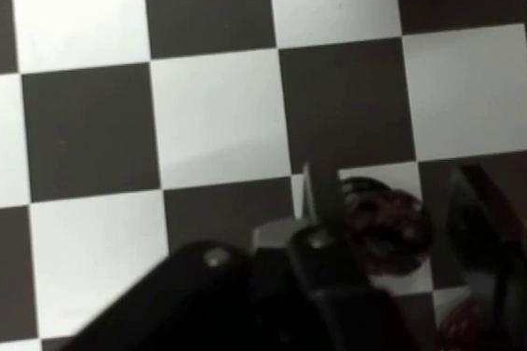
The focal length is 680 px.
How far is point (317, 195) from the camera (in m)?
0.15
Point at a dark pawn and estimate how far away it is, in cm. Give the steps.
Location: (390, 226)
Edges: (387, 185), (387, 274)
Apparent size = 274 - 185 = 89 px
True size ≈ 2.1 cm
Depth = focal length * true size / apparent size = 680 * 2.1 / 89 = 16.0 cm
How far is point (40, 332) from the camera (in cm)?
20.4
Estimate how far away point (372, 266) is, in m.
0.16
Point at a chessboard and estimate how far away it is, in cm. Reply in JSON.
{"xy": [55, 10], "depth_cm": 21.1}
